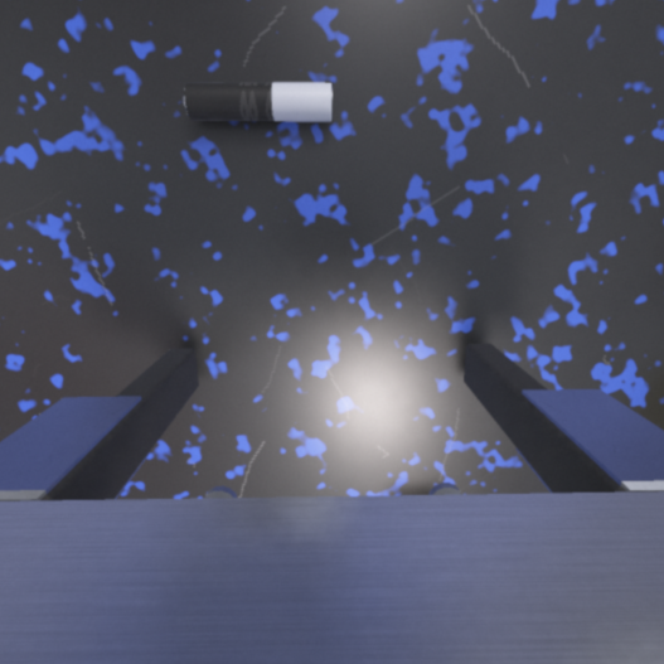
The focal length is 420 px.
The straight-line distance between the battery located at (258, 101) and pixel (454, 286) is 86 mm.
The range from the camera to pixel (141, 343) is 153 mm.
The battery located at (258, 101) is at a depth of 125 mm.
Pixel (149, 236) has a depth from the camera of 144 mm.
